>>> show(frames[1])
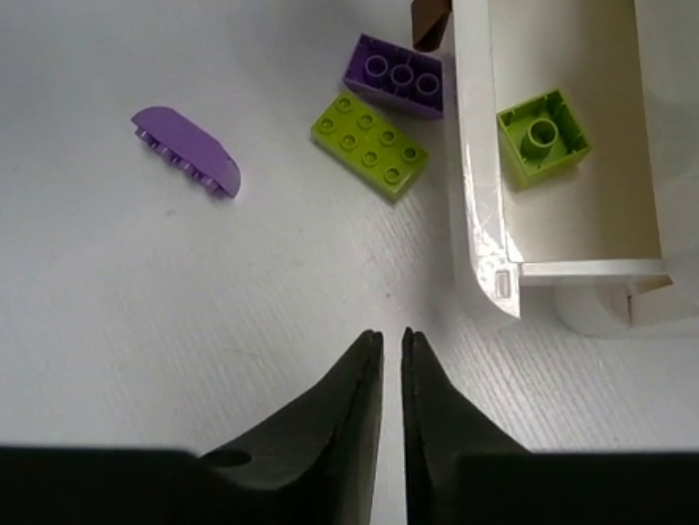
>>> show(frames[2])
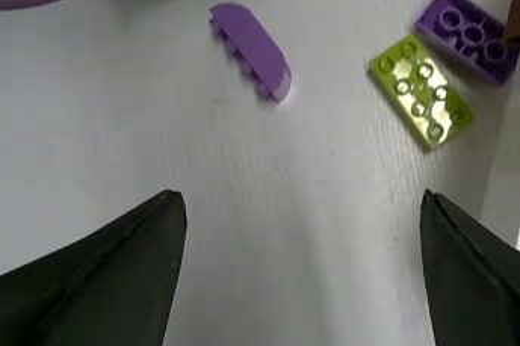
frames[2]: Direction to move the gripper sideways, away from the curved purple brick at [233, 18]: right.
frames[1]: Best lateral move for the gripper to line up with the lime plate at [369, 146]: left.
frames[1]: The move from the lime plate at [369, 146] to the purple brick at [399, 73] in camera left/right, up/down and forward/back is 1.7 cm right, 4.6 cm up and 0.9 cm forward.
